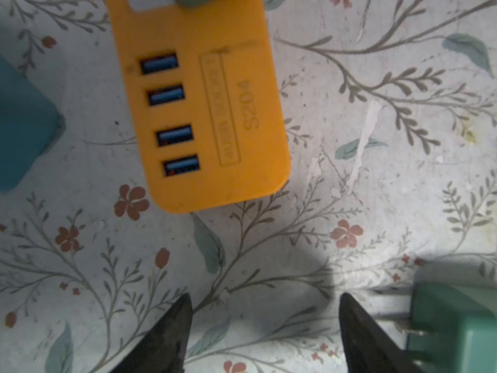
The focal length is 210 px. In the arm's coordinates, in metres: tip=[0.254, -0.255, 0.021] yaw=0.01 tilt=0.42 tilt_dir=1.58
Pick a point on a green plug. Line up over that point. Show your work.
Green plug: pixel (482, 329)
Going straight down, the gripper lands at: (263, 295)
Gap right in the picture ≈ 0.082 m
Gap up in the picture ≈ 0.001 m
Picture right, in the arm's axes = (cos(yaw), sin(yaw)) = (cos(0.01), sin(0.01)) = (1.000, 0.010)
Picture up, in the arm's axes = (-sin(yaw), cos(yaw)) = (-0.010, 1.000)
Move = gap right · picture right + gap up · picture up = 0.082 · (1.000, 0.010) + 0.001 · (-0.010, 1.000) = (0.082, 0.002) m
New position = tip + move = (0.254, -0.255) + (0.082, 0.002) = (0.336, -0.253) m
Distance to move = √(0.082² + 0.002²) = 0.082 m
Already lined up (within 0.02 m)? 0.082 ≥ 0.02, so no
